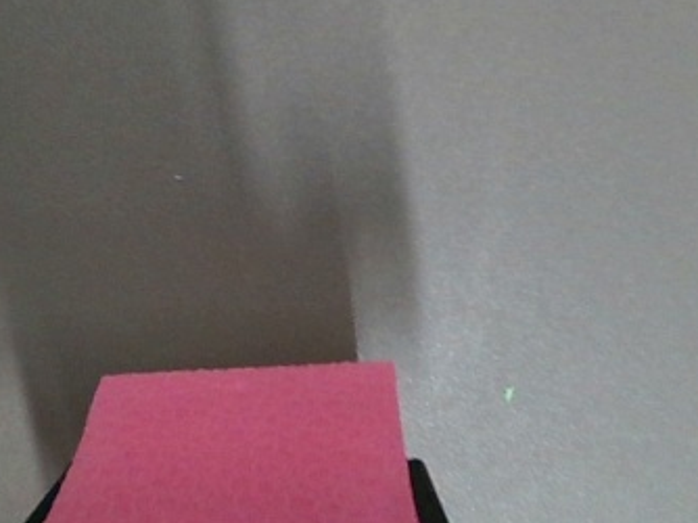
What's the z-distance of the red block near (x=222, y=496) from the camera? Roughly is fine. roughly 0.13 meters
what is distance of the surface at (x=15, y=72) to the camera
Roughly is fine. roughly 0.17 meters
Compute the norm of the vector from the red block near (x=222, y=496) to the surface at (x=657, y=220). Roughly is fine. roughly 0.12 meters
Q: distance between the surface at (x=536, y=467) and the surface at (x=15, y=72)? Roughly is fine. roughly 0.15 meters
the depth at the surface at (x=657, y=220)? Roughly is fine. roughly 0.19 meters
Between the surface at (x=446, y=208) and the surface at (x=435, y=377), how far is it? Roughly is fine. roughly 0.04 meters
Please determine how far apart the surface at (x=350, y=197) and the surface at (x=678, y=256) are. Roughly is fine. roughly 0.08 meters
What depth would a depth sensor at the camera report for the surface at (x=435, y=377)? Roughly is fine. roughly 0.19 meters
